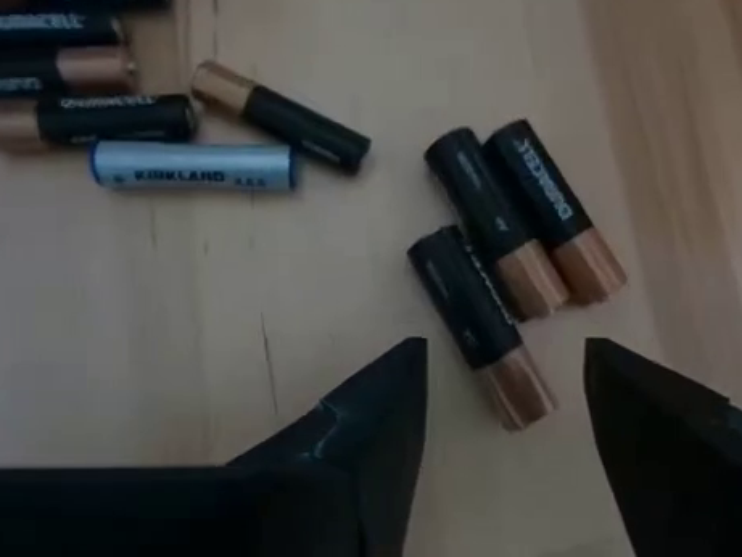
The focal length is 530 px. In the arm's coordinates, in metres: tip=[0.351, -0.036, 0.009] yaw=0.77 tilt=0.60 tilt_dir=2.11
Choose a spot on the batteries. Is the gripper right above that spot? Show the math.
Batteries: at (488, 237)
Going straight down, the gripper lands at: (495, 362)
Error right in the picture ~ 0.000 m
Error up in the picture ~ 0.028 m
Picture right, in the arm's axes = (cos(yaw), sin(yaw)) = (cos(0.77), sin(0.77)) = (0.718, 0.696)
Picture up, in the arm's axes = (-sin(yaw), cos(yaw)) = (-0.696, 0.718)
Move = error right * picture right + error up * picture up = 0.000 * (0.718, 0.696) + 0.028 * (-0.696, 0.718) = (-0.019, 0.020) m
Goal = tip + move = (0.351, -0.036) + (-0.019, 0.020) = (0.332, -0.016) m
Length of the move = sqrt((-0.019)**2 + 0.020**2) = 0.028 m
Lined up (within 0.02 m)? 0.028 >= 0.02, so no
